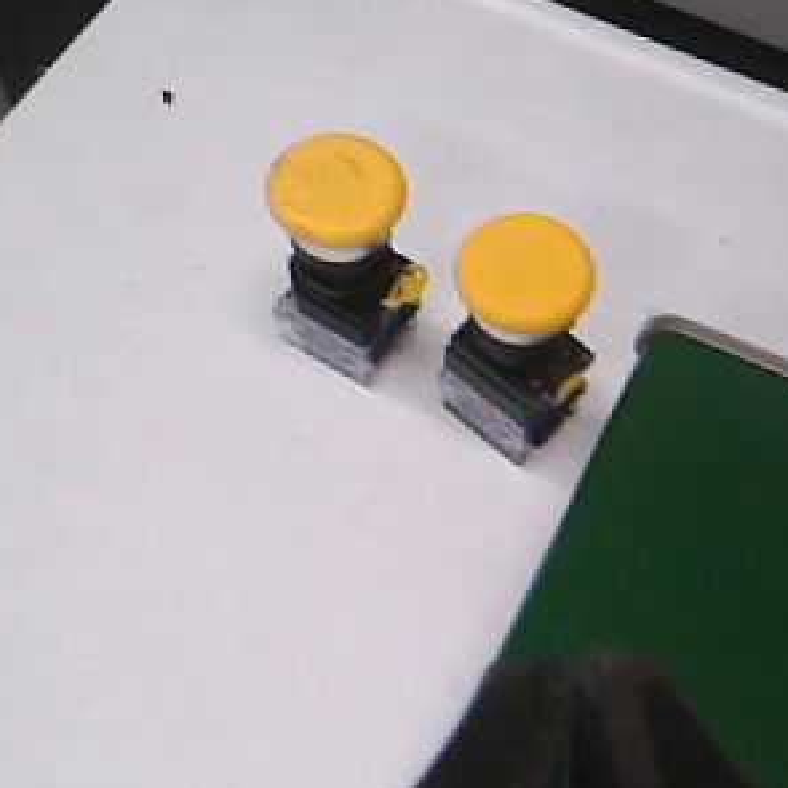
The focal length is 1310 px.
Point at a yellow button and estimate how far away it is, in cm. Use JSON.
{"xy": [335, 185], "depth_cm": 35.8}
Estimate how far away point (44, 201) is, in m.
0.44
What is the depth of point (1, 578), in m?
0.37
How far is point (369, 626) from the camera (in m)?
0.38
